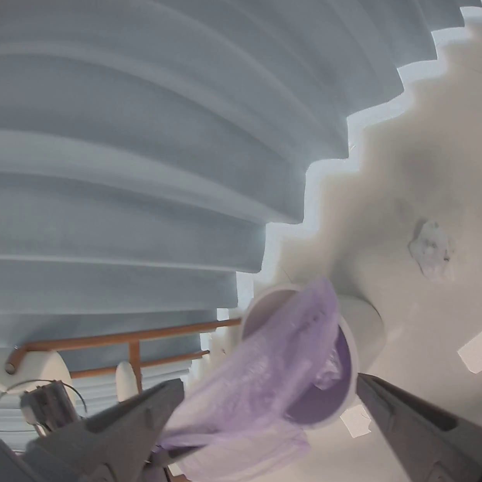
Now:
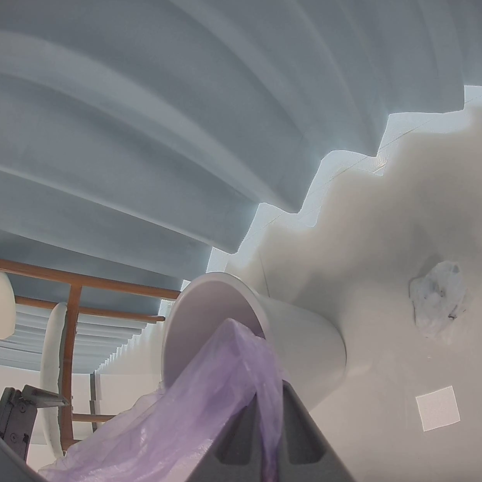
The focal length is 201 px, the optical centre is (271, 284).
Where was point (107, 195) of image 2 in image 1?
[148, 256]
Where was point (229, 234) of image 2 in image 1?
[251, 257]
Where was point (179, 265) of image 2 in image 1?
[215, 297]
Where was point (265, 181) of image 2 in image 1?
[272, 207]
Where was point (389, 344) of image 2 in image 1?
[410, 299]
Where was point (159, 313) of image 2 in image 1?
[202, 347]
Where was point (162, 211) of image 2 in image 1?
[195, 256]
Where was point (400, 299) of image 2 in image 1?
[406, 261]
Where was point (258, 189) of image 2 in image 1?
[264, 214]
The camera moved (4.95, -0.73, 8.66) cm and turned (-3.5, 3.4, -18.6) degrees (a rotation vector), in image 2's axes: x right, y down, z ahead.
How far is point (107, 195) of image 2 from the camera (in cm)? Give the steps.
Same point in image 1: (148, 256)
Lens distortion: too large to triangulate
Estimated depth ≈ 29.3 cm
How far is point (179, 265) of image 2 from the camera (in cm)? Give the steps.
Same point in image 1: (215, 297)
Lens distortion: too large to triangulate
Estimated depth ≈ 60.0 cm
